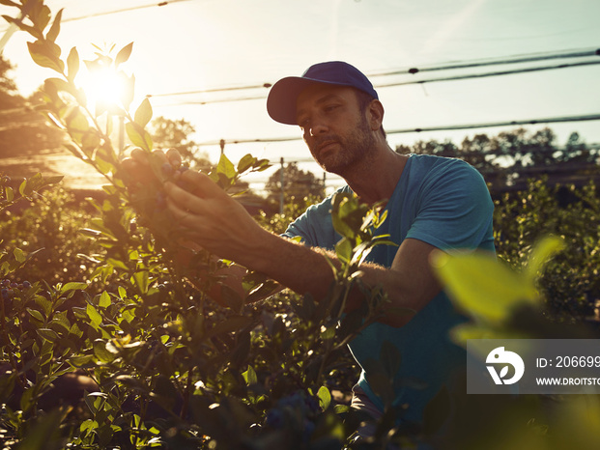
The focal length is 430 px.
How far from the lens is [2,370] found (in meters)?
2.51

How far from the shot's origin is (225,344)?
0.88 m

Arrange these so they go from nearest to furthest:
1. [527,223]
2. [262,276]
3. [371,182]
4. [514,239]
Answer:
[262,276]
[371,182]
[527,223]
[514,239]

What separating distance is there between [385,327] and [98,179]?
2137 cm

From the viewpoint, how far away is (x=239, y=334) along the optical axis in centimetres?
82

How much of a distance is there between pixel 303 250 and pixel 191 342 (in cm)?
38

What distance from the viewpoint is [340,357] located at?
0.85 meters

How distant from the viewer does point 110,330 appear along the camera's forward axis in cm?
104

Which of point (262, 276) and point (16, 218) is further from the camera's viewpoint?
point (16, 218)

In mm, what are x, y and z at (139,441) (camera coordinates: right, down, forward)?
(-373, 505, 1012)

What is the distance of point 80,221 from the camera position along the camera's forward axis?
27.4 feet

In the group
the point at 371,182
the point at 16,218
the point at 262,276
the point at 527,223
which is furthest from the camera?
the point at 16,218

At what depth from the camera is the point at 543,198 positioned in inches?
285

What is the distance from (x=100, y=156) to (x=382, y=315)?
0.63 metres

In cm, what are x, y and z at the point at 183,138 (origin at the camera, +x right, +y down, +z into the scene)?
(-712, -528, 2644)

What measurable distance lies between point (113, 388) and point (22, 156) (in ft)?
83.7

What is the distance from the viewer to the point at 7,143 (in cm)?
2620

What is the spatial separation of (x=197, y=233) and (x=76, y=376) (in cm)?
335

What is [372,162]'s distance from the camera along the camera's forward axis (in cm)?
229

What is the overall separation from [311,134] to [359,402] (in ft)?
4.52

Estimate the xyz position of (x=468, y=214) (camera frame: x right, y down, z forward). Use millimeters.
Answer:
(662, -40, 1666)

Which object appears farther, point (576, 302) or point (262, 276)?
point (576, 302)

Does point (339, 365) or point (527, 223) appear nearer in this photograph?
point (339, 365)
